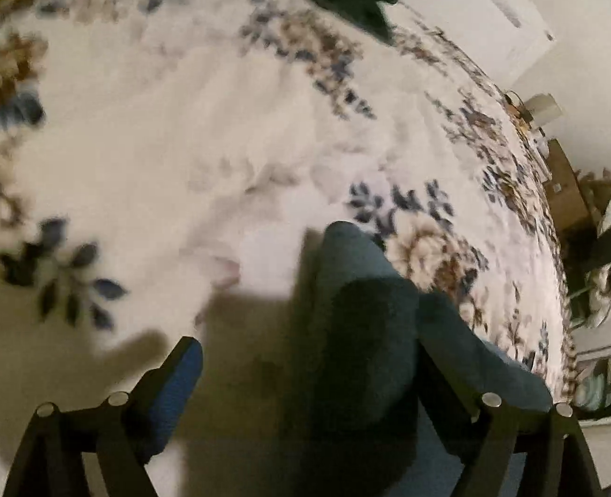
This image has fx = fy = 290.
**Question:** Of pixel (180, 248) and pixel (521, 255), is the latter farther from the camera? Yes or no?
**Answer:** yes

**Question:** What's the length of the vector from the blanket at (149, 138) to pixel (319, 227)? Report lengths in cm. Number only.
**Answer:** 12.9

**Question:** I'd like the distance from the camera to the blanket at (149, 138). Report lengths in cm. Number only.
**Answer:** 15.6

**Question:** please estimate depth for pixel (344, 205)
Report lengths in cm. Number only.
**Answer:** 21.2

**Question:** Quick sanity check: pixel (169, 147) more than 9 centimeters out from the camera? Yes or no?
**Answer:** yes

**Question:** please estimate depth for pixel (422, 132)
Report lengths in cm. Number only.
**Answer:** 31.9

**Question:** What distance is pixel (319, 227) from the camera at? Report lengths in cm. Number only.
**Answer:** 19.5

